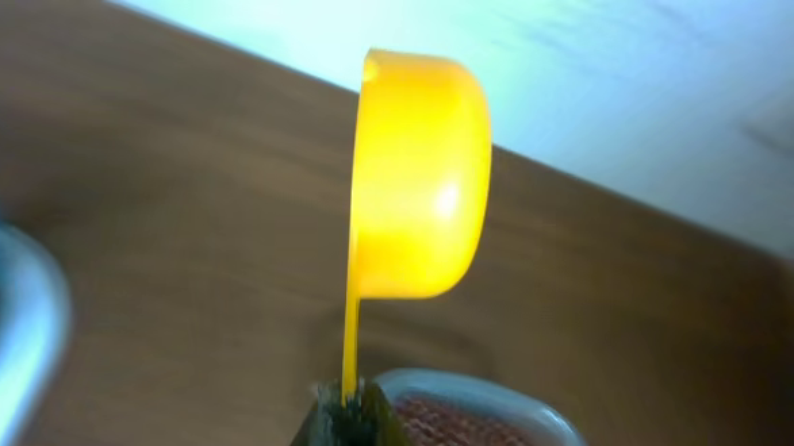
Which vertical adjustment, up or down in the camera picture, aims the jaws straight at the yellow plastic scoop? up
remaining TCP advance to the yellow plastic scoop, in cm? 2.7 cm
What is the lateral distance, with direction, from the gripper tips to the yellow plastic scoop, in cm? right by 1.5 cm
